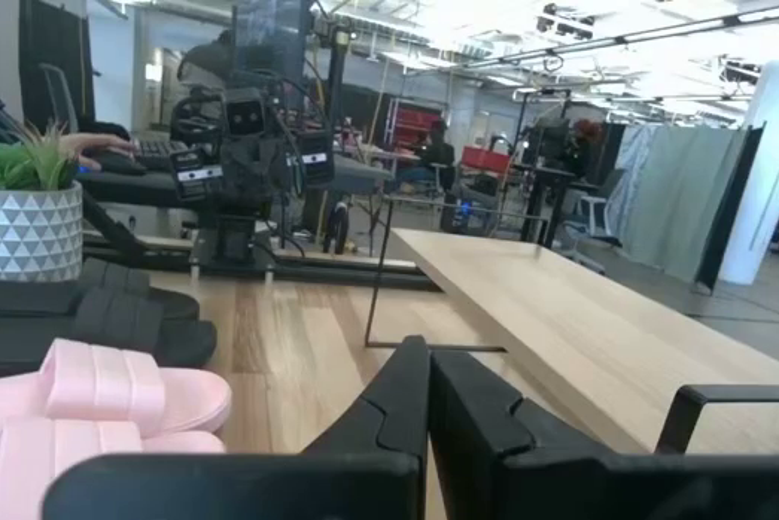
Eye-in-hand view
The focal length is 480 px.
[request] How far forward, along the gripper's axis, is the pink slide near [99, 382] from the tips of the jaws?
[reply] about 0.180 m
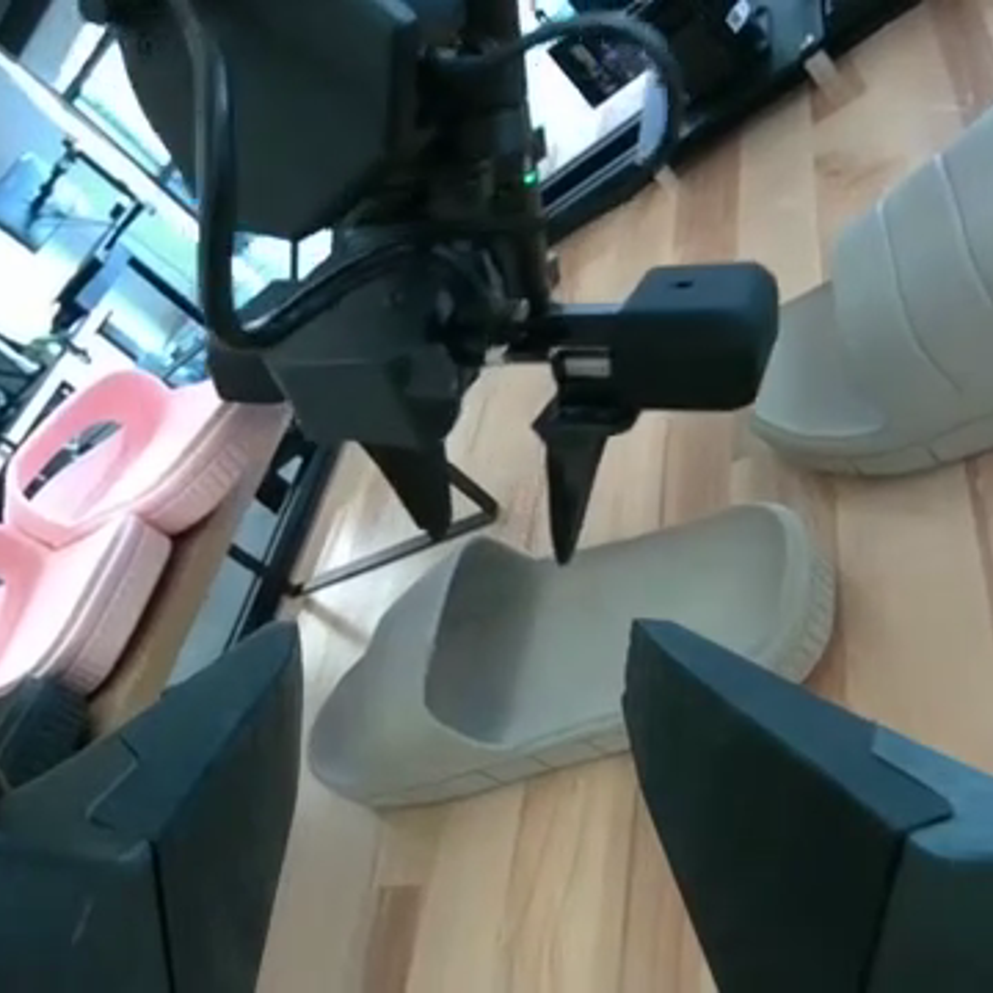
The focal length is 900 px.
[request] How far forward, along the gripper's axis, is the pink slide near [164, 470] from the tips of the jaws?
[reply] about 0.252 m
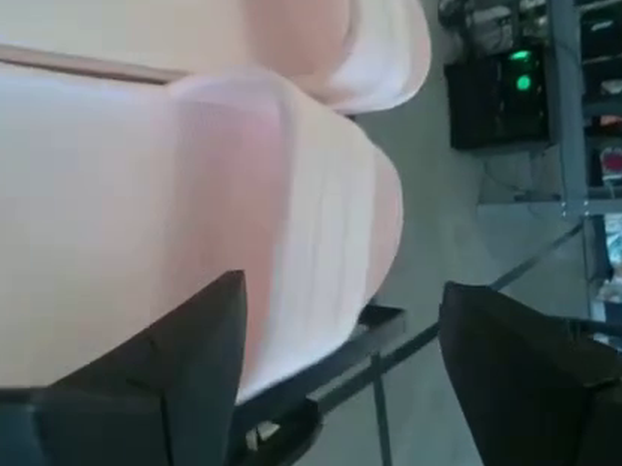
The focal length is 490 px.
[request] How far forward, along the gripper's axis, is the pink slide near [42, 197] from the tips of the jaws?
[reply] about 0.019 m
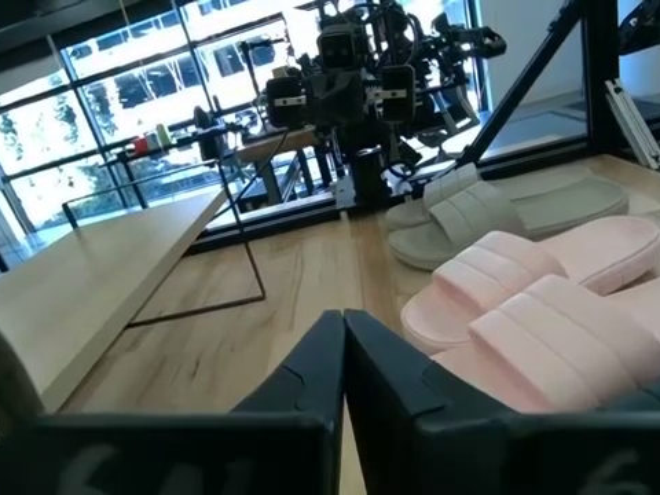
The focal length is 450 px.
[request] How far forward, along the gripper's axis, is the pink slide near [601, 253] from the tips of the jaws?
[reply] about 0.273 m
